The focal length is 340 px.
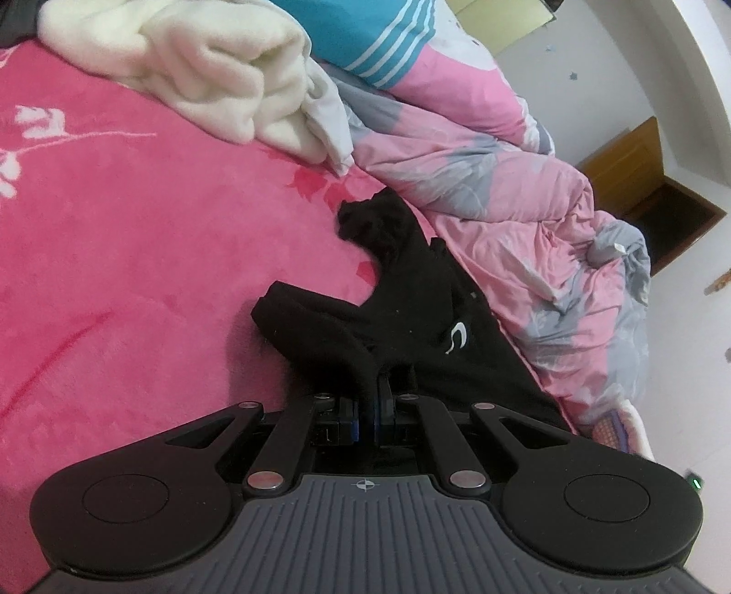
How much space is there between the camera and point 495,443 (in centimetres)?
7.3

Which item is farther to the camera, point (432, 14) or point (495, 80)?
point (495, 80)

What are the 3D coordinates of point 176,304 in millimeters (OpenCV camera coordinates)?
(-92, 1, 147)

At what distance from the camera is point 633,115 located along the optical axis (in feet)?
5.58

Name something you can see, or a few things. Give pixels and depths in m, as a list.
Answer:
- wooden cabinet (639, 169): 1.780 m
- black garment (411, 297): 0.325 m
- cream fleece blanket (191, 78): 0.211 m
- white cloth (329, 133): 0.335 m
- turquoise striped pillow (361, 36): 0.373 m
- crumpled pink-and-grey duvet (516, 201): 0.590 m

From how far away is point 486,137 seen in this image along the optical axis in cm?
56.3

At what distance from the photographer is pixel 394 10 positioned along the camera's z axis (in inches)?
14.57

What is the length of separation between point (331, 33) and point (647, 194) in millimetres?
2853

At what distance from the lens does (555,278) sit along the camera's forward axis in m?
0.61

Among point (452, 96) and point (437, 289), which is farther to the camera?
point (452, 96)

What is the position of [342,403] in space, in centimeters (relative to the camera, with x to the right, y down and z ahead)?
(-0.8, 3.4, 11.1)

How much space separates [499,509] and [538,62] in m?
2.63

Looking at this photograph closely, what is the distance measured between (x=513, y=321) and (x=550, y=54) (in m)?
2.30

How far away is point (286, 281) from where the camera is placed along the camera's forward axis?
0.22 meters

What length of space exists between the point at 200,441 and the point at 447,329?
1.017ft

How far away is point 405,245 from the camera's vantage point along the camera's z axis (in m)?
0.34

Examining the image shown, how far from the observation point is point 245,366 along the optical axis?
16.1 cm

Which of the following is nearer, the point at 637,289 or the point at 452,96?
the point at 452,96
